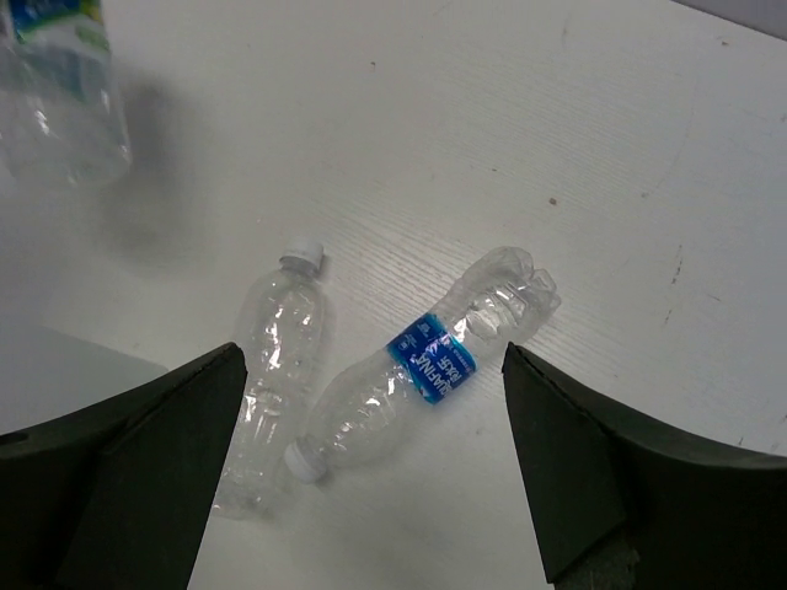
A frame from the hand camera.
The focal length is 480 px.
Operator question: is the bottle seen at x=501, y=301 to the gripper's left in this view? No
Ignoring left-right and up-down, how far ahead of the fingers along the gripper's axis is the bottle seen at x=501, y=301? ~15.0 cm
